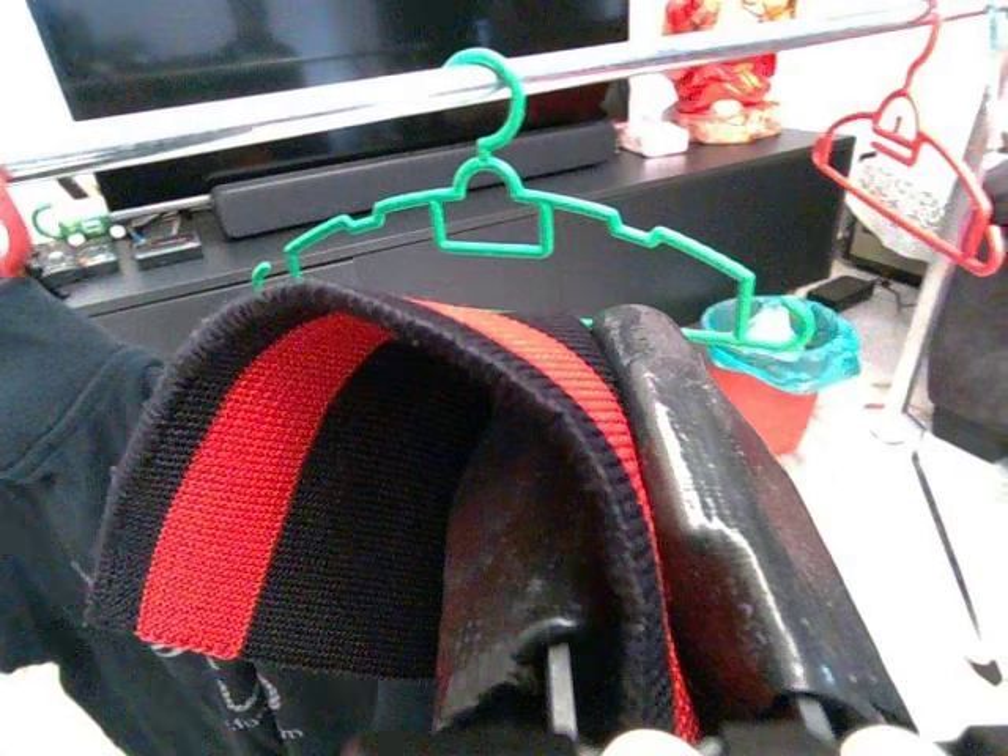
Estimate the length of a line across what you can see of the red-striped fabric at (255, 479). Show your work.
Actual span ~ 1.3 cm
Edges: (197, 452), (290, 496)
Span in the image = sqrt((290 - 197)**2 + (496 - 452)**2) = 103 px
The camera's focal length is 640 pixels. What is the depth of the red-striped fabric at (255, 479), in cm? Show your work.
Depth = focal length * actual span / span in the image = 640 * 1.3 / 103 = 8.1 cm
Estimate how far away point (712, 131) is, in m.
1.361
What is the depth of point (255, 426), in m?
0.077
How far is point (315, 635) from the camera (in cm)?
8.6
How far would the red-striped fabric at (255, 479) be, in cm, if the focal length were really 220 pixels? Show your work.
Depth = focal length * actual span / span in the image = 220 * 1.3 / 103 = 2.8 cm
